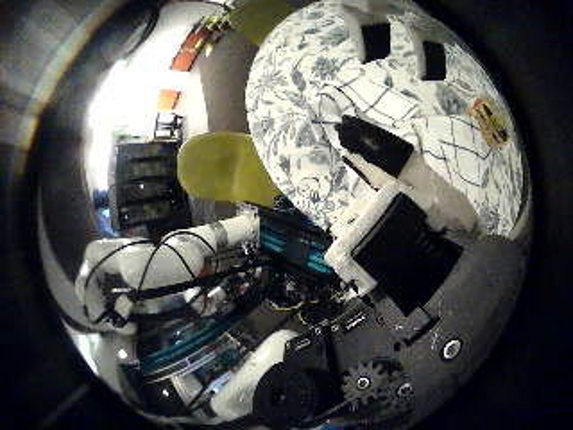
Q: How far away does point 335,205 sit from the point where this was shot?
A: About 272 mm
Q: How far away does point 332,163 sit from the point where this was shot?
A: About 259 mm
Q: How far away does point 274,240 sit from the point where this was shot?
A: About 477 mm
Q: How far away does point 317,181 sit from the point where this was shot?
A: About 284 mm
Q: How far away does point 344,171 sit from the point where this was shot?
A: About 249 mm
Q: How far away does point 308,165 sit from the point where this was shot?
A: About 289 mm
